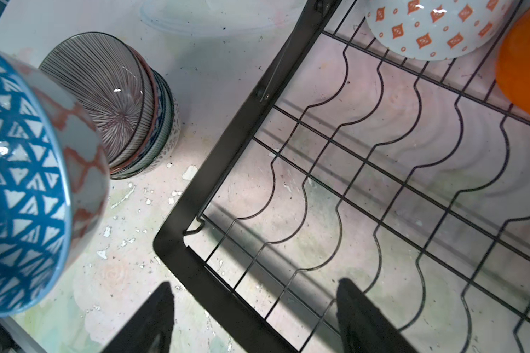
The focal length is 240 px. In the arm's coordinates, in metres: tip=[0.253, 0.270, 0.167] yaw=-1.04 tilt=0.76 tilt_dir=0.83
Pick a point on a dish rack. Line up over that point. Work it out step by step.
Dish rack: pixel (377, 173)
Going straight down, the gripper lands at: (291, 249)
Offset right in the picture: about 0.084 m
Offset up in the picture: about 0.066 m
Picture right, in the arm's axes = (cos(yaw), sin(yaw)) = (cos(-1.04), sin(-1.04)) = (0.506, -0.862)
Picture up, in the arm's axes = (-sin(yaw), cos(yaw)) = (0.862, 0.506)
Move = offset right * picture right + offset up * picture up = 0.084 * (0.506, -0.862) + 0.066 * (0.862, 0.506) = (0.099, -0.039) m
Goal = tip + move = (0.253, 0.270) + (0.099, -0.039) = (0.352, 0.231) m
Length of the move = sqrt(0.099^2 + (-0.039)^2) = 0.106 m
Lined up before moving (within 0.02 m)? 0.106 >= 0.02, so no
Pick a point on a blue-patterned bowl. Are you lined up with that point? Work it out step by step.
Blue-patterned bowl: pixel (9, 171)
Going straight down, the gripper lands at: (291, 249)
Offset right in the picture: about -0.152 m
Offset up in the picture: about 0.055 m
Picture right, in the arm's axes = (cos(yaw), sin(yaw)) = (cos(-1.04), sin(-1.04)) = (0.506, -0.862)
Picture up, in the arm's axes = (-sin(yaw), cos(yaw)) = (0.862, 0.506)
Move = offset right * picture right + offset up * picture up = -0.152 * (0.506, -0.862) + 0.055 * (0.862, 0.506) = (-0.030, 0.159) m
Goal = tip + move = (0.253, 0.270) + (-0.030, 0.159) = (0.223, 0.429) m
Length of the move = sqrt((-0.030)^2 + 0.159^2) = 0.162 m
Lined up (within 0.02 m)? 0.162 >= 0.02, so no
